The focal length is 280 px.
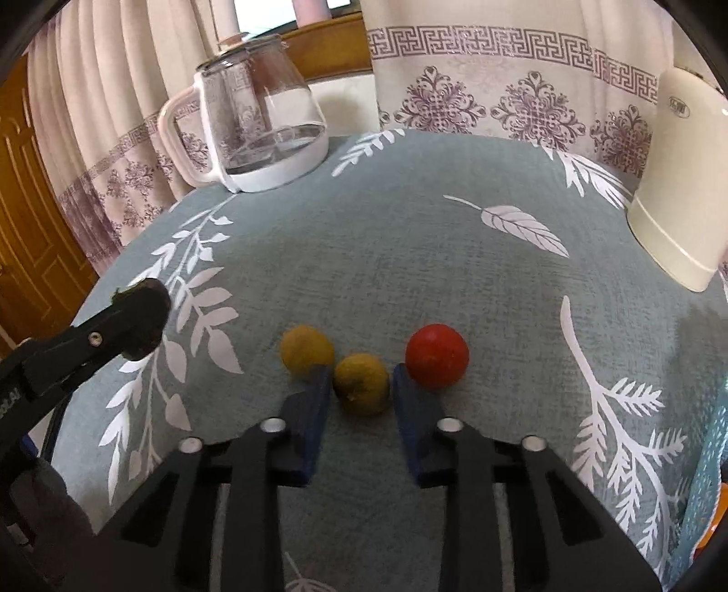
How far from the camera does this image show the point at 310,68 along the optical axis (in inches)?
14.75

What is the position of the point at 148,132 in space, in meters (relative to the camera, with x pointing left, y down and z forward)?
(0.523, -0.412, 0.442)

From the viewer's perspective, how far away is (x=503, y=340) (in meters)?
0.131

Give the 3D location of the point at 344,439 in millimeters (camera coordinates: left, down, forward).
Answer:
(8, 63, 117)

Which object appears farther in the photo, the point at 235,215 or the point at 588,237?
the point at 235,215

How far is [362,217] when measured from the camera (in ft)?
0.719

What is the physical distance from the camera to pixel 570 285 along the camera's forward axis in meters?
0.141

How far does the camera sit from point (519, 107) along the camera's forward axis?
0.950ft

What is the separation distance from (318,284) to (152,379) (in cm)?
14.0

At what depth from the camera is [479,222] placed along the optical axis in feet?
0.627

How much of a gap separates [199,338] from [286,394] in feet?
0.274

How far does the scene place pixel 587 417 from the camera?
0.093 m

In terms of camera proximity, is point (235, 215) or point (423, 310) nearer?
point (423, 310)

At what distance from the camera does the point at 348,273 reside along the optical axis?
181mm

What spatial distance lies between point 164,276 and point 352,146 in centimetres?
28.2

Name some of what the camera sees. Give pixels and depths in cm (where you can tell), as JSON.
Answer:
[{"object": "red fruit", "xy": [437, 355], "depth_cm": 11.3}, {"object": "cream jug", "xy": [683, 182]}, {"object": "glass kettle", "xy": [260, 119]}, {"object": "yellow fruit", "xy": [362, 383], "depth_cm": 11.4}]

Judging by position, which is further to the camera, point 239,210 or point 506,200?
point 239,210

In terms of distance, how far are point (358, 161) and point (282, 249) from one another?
0.158 meters
